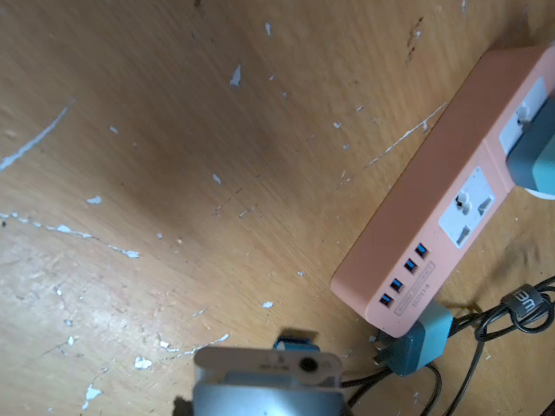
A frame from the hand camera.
Which lateral direction should the power strip be displaced in so that it is horizontally centred in the frame, the camera remaining stationary?
[A] left
[B] right
Answer: A
Quick one: the power strip wider than 9 cm?
[A] No
[B] Yes
Answer: A
